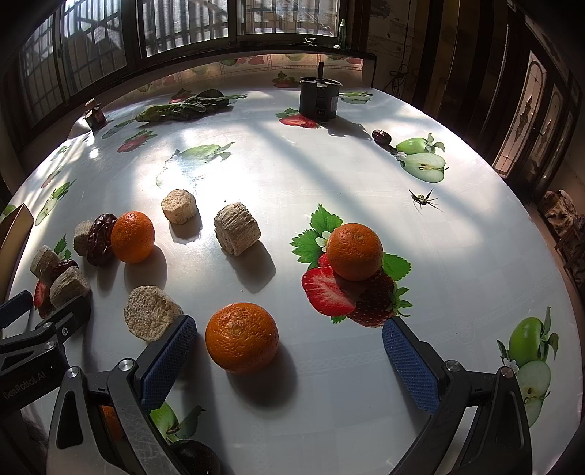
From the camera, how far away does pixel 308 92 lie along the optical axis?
10.29 inches

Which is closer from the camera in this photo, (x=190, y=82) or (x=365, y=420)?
(x=365, y=420)

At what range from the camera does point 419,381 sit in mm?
67

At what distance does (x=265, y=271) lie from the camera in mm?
134

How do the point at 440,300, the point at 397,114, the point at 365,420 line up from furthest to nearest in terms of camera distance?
the point at 397,114
the point at 440,300
the point at 365,420

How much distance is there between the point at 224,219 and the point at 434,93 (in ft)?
4.26

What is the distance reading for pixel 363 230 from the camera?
12.0cm

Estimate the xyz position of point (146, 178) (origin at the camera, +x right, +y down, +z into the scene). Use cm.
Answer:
(-15.2, -7.9, 19.7)

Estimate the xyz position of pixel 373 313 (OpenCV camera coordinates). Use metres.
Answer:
(0.048, 0.035, 0.118)

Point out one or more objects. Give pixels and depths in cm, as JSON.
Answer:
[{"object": "insect", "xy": [421, 199], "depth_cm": 17.8}]

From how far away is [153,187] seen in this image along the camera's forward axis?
18.6 centimetres

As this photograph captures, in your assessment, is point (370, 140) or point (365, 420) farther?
point (370, 140)

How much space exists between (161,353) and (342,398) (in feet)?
0.28

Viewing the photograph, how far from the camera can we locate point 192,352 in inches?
4.08

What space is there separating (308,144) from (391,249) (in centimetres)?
15.6

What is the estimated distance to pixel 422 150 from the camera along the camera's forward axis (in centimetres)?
22.5

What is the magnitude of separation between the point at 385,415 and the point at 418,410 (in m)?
0.02

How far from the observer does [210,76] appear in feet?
1.39
